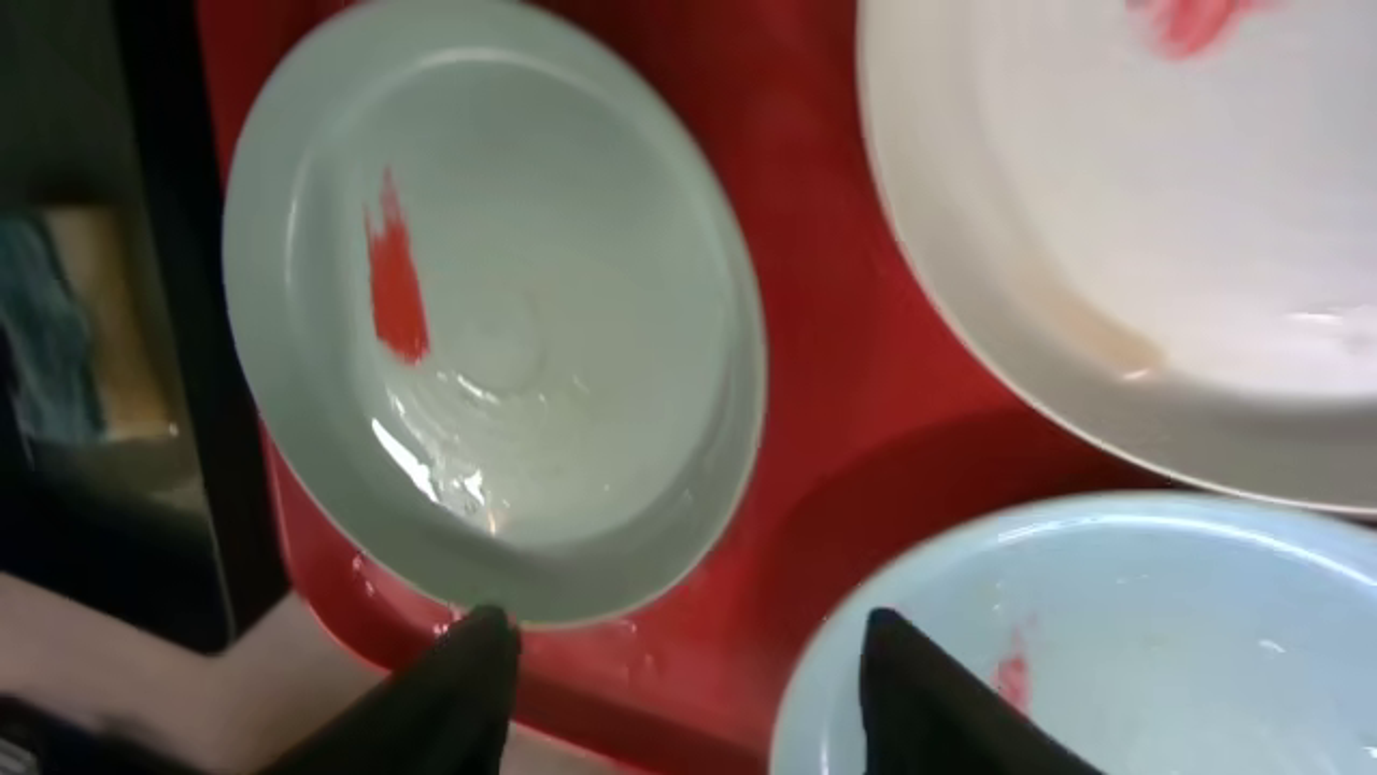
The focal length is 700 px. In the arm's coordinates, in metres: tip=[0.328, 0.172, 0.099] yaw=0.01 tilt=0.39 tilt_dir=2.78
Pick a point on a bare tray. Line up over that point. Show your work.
Bare tray: at (863, 451)
Where the gripper would land: (824, 407)
Offset right in the picture ≈ 0.012 m
Offset up in the picture ≈ -0.010 m
Picture right, in the arm's axes = (cos(yaw), sin(yaw)) = (cos(0.01), sin(0.01)) = (1.000, 0.010)
Picture up, in the arm's axes = (-sin(yaw), cos(yaw)) = (-0.010, 1.000)
Move = offset right · picture right + offset up · picture up = 0.012 · (1.000, 0.010) + (-0.010) · (-0.010, 1.000) = (0.012, -0.010) m
Goal = tip + move = (0.328, 0.172) + (0.012, -0.010) = (0.340, 0.162) m
Length of the move = √(0.012² + (-0.010)²) = 0.016 m
Lined up before moving (within 0.02 m)? 0.016 < 0.02, so yes
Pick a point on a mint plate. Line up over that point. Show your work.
Mint plate: at (517, 302)
Where the gripper would land: (824, 407)
Offset right in the picture ≈ -0.097 m
Offset up in the picture ≈ 0.023 m
Picture right, in the arm's axes = (cos(yaw), sin(yaw)) = (cos(0.01), sin(0.01)) = (1.000, 0.010)
Picture up, in the arm's axes = (-sin(yaw), cos(yaw)) = (-0.010, 1.000)
Move = offset right · picture right + offset up · picture up = -0.097 · (1.000, 0.010) + 0.023 · (-0.010, 1.000) = (-0.097, 0.022) m
Goal = tip + move = (0.328, 0.172) + (-0.097, 0.022) = (0.231, 0.194) m
Length of the move = √((-0.097)² + 0.022²) = 0.099 m
Lined up before moving (within 0.02 m)? 0.099 ≥ 0.02, so no
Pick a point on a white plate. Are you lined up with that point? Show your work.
White plate: at (1119, 216)
Where the gripper would land: (824, 407)
Offset right in the picture ≈ 0.062 m
Offset up in the picture ≈ 0.053 m
Picture right, in the arm's axes = (cos(yaw), sin(yaw)) = (cos(0.01), sin(0.01)) = (1.000, 0.010)
Picture up, in the arm's axes = (-sin(yaw), cos(yaw)) = (-0.010, 1.000)
Move = offset right · picture right + offset up · picture up = 0.062 · (1.000, 0.010) + 0.053 · (-0.010, 1.000) = (0.061, 0.054) m
Goal = tip + move = (0.328, 0.172) + (0.061, 0.054) = (0.389, 0.226) m
Length of the move = √(0.061² + 0.054²) = 0.081 m
Lined up (within 0.02 m)? 0.081 ≥ 0.02, so no
